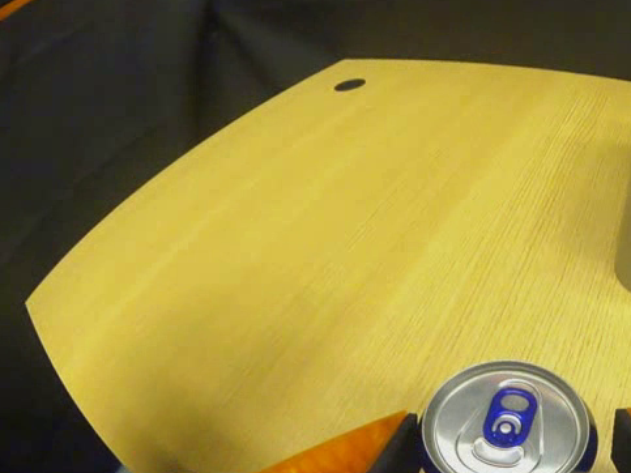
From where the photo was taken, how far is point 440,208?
348 millimetres

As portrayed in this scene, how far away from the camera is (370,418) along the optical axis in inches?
9.07

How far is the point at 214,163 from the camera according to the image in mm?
574

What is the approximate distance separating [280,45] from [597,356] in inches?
34.02

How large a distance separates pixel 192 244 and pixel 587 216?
0.39m

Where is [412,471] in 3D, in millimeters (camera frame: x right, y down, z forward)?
(25, 95, 127)

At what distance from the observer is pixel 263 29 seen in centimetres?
80.5

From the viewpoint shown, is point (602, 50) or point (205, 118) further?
point (205, 118)

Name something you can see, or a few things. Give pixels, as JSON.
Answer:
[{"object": "pop can", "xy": [508, 437]}]

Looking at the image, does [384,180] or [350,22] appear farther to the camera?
[350,22]

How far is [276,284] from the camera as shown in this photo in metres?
0.35

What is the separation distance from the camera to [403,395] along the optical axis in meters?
0.23

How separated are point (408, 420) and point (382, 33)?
75.7cm

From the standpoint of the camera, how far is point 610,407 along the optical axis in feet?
0.56

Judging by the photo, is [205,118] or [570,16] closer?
[570,16]

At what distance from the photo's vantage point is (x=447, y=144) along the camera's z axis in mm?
427

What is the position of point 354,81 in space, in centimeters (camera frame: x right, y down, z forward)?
(4.6, -29.3, 66.6)

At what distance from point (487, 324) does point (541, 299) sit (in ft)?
0.14
